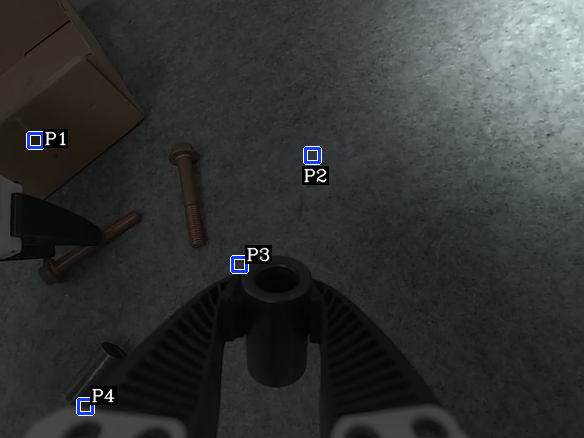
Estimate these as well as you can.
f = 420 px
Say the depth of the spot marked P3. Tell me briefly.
It's about 257mm away.

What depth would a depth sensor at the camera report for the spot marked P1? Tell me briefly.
The spot marked P1 sits about 297mm away.

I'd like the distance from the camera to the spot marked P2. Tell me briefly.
About 272mm.

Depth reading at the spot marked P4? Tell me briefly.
Around 79mm.

